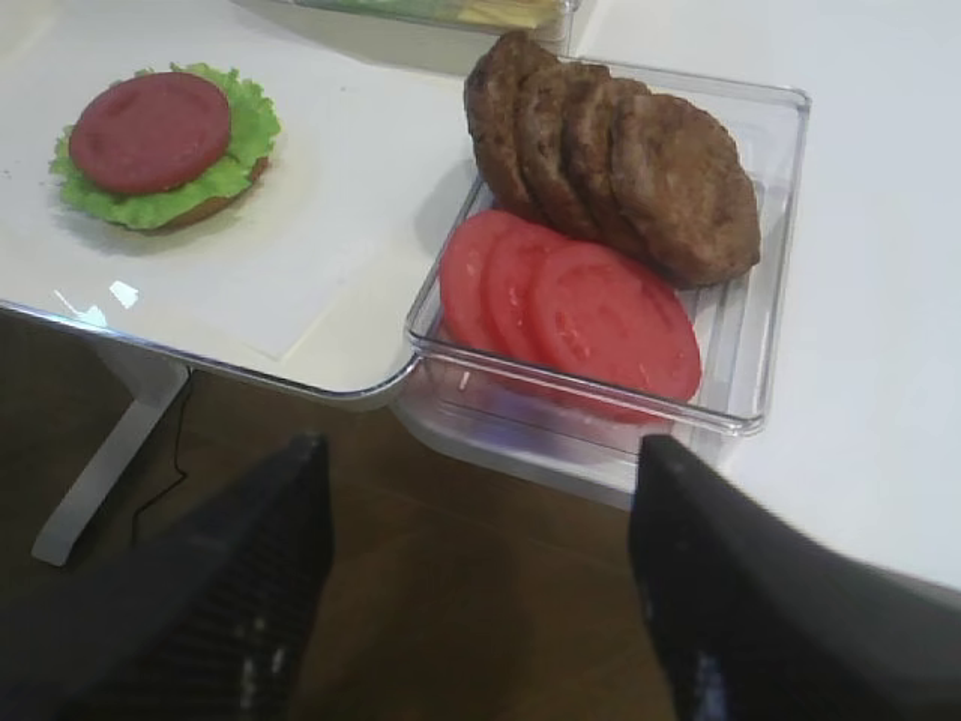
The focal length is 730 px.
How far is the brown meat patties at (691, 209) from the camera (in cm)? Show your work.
Physical span: about 8.6 cm
Edge pixels: (646, 97), (721, 282)
Span in pixels = sqrt((721 - 646)^2 + (282 - 97)^2) = 200 px
Depth = focal length * physical span / span in pixels = 730 * 8.6 / 200 = 31.4 cm
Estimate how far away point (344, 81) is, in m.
0.440
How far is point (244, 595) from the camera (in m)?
0.095
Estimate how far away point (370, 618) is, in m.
1.035
